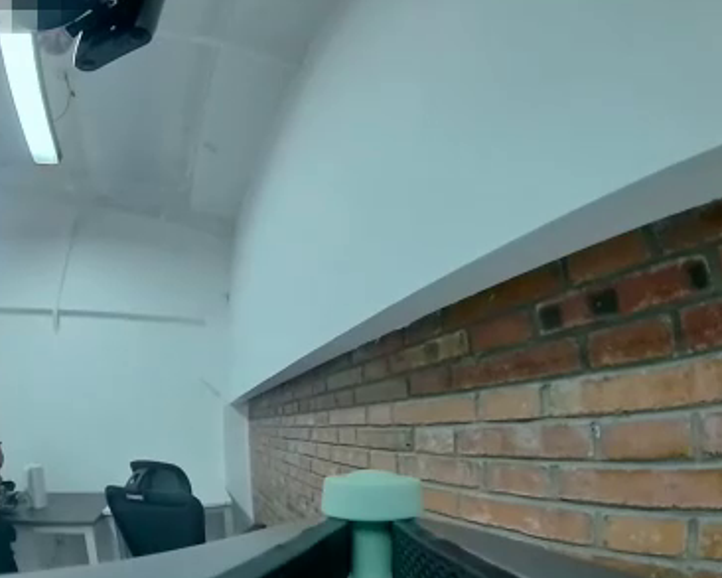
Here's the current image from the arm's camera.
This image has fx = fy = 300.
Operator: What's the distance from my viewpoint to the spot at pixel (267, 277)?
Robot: 1319mm
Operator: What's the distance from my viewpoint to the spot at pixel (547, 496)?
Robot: 299mm
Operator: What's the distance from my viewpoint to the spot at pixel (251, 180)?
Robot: 2378mm
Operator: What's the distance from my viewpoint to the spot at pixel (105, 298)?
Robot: 2073mm
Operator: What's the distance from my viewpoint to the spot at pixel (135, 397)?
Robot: 1899mm
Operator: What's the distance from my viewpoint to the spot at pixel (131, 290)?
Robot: 2211mm
